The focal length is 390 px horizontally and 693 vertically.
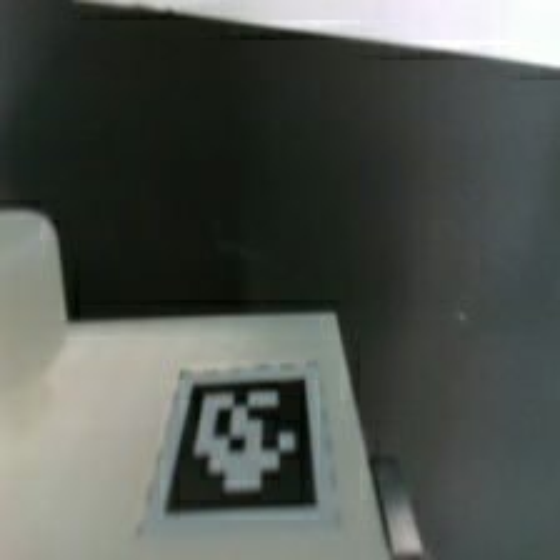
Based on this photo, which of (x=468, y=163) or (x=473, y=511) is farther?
(x=473, y=511)

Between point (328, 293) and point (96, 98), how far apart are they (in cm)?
6.7

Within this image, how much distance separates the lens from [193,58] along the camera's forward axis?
0.098 meters

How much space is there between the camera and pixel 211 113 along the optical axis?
0.101 meters

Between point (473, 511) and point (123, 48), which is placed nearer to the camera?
point (123, 48)

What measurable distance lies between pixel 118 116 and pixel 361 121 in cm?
6.2

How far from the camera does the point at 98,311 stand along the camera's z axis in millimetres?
110

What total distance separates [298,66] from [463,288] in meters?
0.059

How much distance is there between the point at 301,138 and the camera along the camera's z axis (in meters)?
0.103

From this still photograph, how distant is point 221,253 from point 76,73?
4.3 centimetres

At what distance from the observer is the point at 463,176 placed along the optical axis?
0.353ft

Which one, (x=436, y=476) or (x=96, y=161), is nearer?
(x=96, y=161)

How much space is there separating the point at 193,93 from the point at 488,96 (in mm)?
76

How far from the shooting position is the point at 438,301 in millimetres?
114

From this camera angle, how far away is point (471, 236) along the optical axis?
4.37 inches

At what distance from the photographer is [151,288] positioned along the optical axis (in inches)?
4.30

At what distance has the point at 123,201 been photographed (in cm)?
10.4

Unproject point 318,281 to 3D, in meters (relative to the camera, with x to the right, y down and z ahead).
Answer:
(0.010, 0.001, 0.111)

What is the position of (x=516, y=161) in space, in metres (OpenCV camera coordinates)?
(0.063, -0.017, 0.107)

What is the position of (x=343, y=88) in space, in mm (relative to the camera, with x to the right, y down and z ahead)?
(15, -27, 102)

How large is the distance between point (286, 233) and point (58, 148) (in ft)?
0.195
